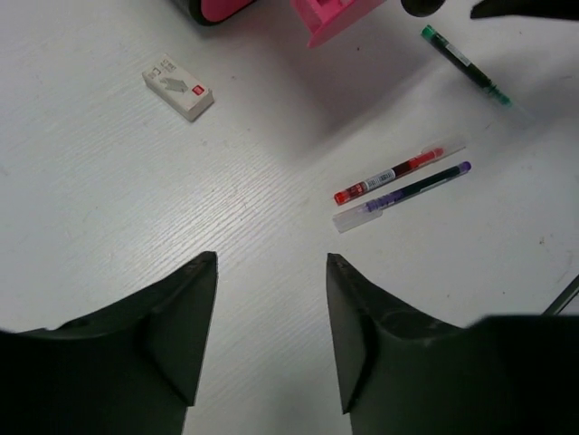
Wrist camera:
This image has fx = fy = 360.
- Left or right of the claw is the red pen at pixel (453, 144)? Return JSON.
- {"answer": "right"}
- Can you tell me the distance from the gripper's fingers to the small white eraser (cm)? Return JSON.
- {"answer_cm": 21.0}
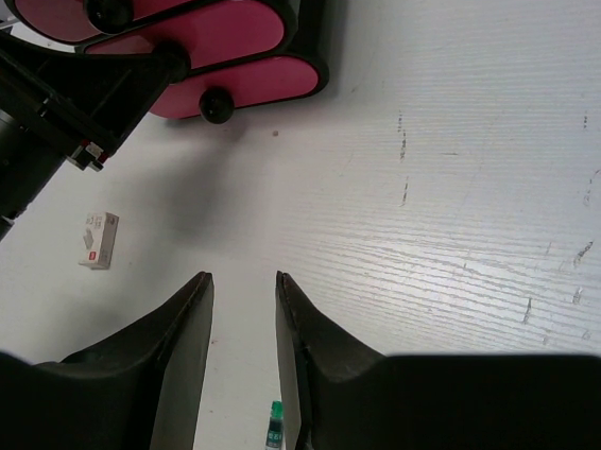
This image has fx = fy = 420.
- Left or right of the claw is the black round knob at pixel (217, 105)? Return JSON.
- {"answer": "left"}
